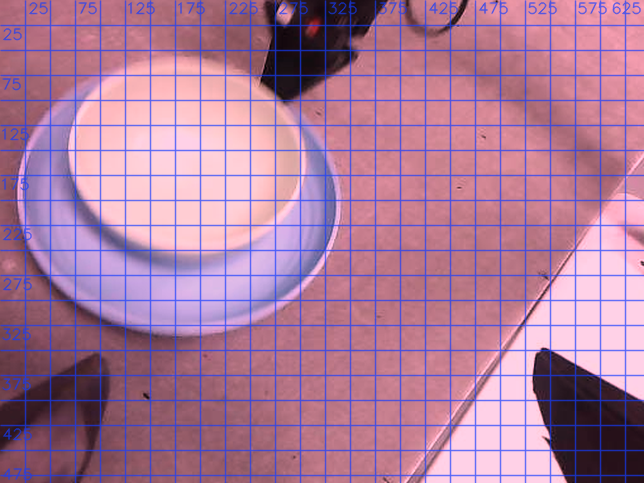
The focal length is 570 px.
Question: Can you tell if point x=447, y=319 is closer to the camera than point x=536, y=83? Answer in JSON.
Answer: {"value": true}

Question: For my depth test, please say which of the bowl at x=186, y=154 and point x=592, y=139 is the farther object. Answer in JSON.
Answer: {"value": "point x=592, y=139"}

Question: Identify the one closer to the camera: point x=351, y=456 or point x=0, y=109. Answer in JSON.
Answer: {"value": "point x=351, y=456"}

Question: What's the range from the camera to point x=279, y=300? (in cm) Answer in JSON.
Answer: {"value_cm": 39.2}

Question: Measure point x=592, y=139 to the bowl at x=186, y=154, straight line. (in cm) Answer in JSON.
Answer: {"value_cm": 41.1}

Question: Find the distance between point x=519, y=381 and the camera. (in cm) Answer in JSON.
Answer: {"value_cm": 41.3}

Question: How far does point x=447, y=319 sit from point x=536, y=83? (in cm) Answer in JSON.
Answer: {"value_cm": 33.9}

